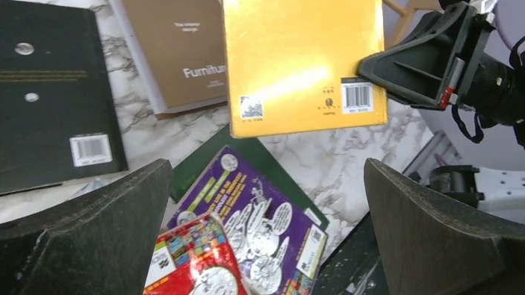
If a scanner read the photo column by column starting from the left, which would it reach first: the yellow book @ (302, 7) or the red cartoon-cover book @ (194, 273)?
The red cartoon-cover book.

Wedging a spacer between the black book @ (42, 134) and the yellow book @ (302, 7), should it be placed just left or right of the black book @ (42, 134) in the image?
Right.

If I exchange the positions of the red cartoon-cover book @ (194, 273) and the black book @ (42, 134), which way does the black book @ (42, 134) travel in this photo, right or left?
Right.

